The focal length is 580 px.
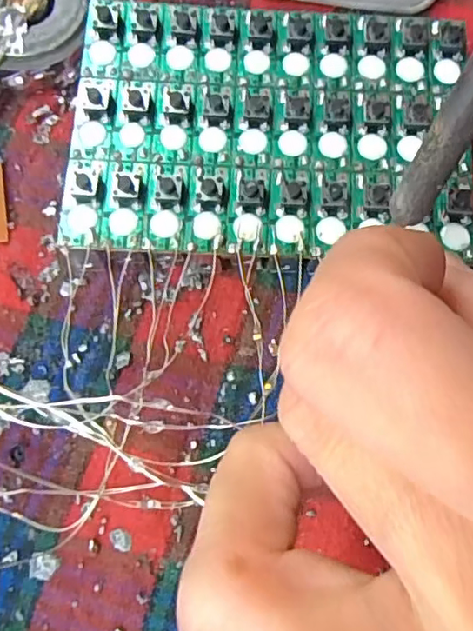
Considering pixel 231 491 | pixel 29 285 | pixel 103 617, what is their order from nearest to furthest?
pixel 231 491
pixel 103 617
pixel 29 285

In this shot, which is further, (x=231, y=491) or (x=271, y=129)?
(x=271, y=129)

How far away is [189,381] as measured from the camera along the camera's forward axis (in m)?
0.140

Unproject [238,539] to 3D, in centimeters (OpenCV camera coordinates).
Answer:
(0.0, 2.9, 7.6)

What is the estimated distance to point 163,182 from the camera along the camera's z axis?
0.434 ft

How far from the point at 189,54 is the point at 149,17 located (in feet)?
0.040

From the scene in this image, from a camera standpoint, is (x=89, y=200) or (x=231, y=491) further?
(x=89, y=200)

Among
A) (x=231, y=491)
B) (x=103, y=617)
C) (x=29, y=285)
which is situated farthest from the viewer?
(x=29, y=285)

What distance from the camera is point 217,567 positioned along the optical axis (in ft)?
0.235

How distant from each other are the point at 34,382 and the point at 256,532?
0.082m

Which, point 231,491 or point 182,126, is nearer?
point 231,491

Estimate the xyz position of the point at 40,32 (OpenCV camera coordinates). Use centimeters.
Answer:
(-5.0, -7.2, 15.3)

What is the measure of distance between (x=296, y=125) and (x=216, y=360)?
6.0cm

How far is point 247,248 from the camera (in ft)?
0.435

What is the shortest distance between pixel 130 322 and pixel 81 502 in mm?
43

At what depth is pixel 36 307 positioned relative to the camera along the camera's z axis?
14.6cm

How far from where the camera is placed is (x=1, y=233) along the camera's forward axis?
15.1cm

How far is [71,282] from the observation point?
0.147 meters

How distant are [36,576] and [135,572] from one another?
21 millimetres

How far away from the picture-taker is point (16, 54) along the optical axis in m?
0.152

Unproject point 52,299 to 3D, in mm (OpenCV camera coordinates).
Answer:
(-45, -4, 147)

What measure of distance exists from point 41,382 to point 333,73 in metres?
0.103

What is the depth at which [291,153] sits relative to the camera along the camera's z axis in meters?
0.138
